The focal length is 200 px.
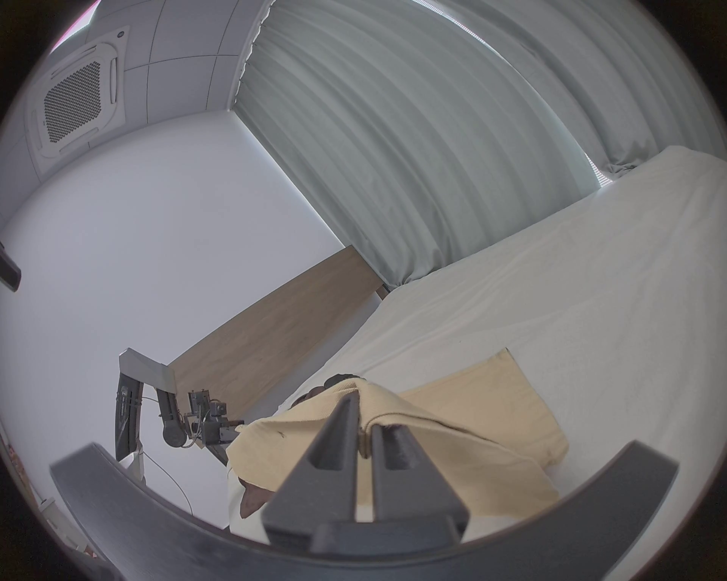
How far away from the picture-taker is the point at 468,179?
825mm

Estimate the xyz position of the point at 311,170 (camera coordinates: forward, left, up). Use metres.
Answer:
(1.313, 0.383, 0.903)

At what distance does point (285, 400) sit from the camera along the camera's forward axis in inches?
32.79

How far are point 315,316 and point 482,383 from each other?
98.0cm

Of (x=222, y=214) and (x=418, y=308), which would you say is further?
(x=222, y=214)

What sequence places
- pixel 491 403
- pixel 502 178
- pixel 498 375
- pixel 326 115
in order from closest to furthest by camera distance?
pixel 491 403
pixel 498 375
pixel 502 178
pixel 326 115

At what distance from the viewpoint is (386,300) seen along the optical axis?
1.339 meters

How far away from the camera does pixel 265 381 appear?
857 millimetres

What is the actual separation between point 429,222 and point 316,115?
3.459 feet

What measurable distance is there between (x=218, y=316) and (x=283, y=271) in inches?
18.83

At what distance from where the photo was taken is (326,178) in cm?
127.8

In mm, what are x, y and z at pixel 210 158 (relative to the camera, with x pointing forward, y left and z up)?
(1128, 1208, 1057)

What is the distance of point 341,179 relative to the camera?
124.0 cm

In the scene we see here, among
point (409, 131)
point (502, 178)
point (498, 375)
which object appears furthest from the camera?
point (409, 131)

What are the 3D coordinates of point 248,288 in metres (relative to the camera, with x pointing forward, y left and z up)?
(1.044, 0.659, 0.015)

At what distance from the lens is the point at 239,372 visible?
81.3 cm

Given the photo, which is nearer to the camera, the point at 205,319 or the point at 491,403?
the point at 491,403

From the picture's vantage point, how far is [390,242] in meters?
1.313

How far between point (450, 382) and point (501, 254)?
64.3 centimetres

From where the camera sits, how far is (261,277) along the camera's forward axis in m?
1.108

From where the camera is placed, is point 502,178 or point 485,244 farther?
point 485,244

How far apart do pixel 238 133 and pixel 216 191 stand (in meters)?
0.814

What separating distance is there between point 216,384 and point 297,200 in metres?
1.374
